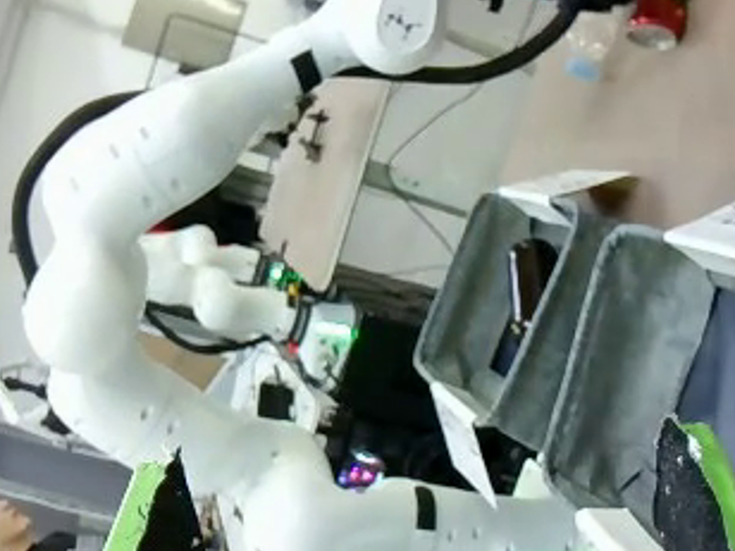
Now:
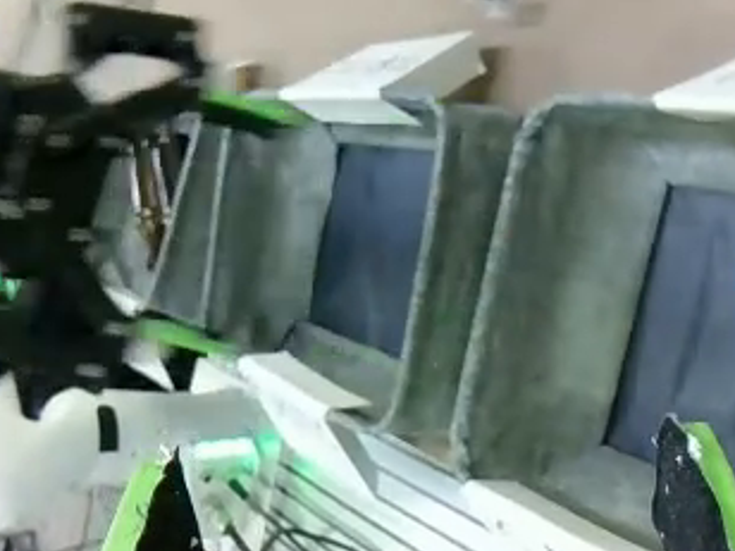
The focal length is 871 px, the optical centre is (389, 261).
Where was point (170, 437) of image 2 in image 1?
[485, 542]
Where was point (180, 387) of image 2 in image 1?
[503, 492]
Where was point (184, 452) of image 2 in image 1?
out of view
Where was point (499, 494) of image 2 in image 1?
out of view
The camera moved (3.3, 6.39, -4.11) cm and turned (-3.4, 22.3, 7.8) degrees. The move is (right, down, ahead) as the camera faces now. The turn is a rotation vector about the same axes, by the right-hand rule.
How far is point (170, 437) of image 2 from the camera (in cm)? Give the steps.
Match in image 1: (485, 542)
Lens distortion: too large to triangulate
Estimated depth ≈ 100.8 cm
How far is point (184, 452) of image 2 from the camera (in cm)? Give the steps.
Match in image 1: out of view, so can't triangulate
Estimated depth ≈ 100.8 cm
